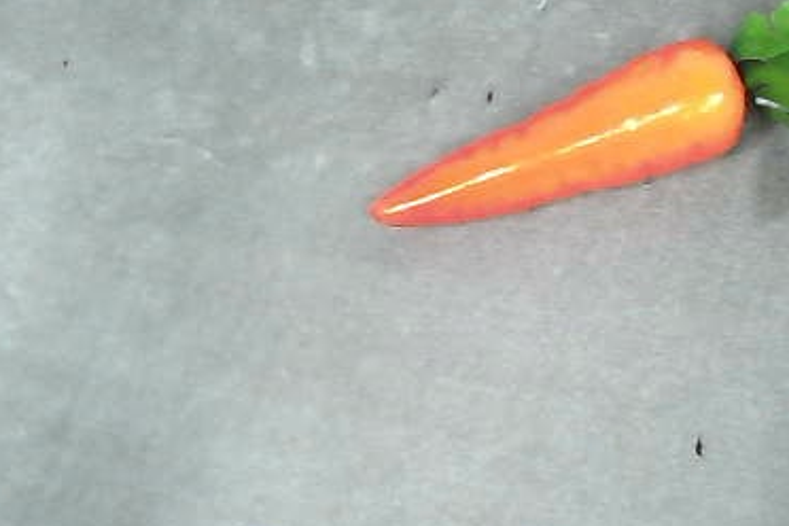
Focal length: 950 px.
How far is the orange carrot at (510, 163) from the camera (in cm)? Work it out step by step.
Actual size: about 13.8 cm
Edge pixels: (371, 212), (741, 83)
Size in the image = sqrt((741 - 371)^2 + (212 - 83)^2) = 392 px
Distance = focal length * actual size / size in the image = 950 * 13.8 / 392 = 33.4 cm
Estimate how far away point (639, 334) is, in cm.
34.4
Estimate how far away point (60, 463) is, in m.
0.401
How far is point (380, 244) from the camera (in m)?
0.387
